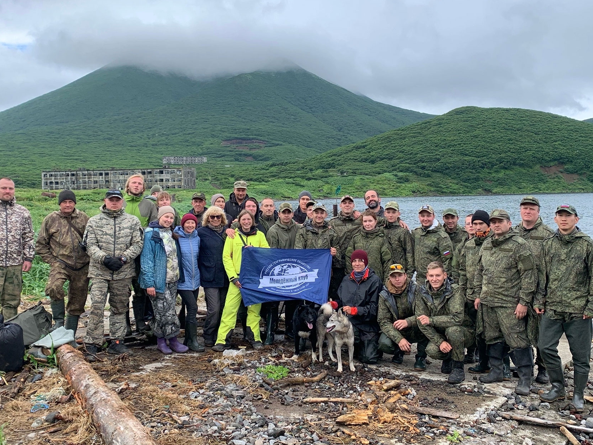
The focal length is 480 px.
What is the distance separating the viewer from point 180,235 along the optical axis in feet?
28.1

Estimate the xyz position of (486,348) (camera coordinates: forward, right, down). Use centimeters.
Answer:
(804, 317, 210)

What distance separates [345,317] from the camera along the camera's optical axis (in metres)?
7.79

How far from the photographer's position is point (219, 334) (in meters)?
8.81

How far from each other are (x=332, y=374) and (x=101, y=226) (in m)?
4.47

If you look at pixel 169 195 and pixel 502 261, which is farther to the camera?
pixel 169 195

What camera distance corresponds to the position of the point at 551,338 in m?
6.78

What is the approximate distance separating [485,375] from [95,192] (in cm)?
6027

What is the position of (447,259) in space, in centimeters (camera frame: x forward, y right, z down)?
(901, 285, 70)

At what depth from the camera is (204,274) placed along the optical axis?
884 centimetres

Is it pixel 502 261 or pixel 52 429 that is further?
pixel 502 261

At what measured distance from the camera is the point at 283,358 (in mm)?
8301

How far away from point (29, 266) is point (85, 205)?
3545 cm

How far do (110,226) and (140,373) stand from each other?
95.2 inches

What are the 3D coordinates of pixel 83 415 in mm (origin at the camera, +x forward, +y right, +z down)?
(5674, -2542, 2297)

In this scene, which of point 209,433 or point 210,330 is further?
point 210,330

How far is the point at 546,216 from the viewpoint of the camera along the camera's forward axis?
1810 inches

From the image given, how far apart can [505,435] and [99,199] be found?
52686mm

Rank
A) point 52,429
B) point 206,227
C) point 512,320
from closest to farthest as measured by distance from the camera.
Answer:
point 52,429 < point 512,320 < point 206,227

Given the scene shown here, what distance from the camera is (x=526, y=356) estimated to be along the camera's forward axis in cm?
719

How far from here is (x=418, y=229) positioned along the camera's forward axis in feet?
30.2

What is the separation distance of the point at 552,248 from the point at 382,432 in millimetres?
3540

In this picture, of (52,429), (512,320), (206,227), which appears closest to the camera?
(52,429)
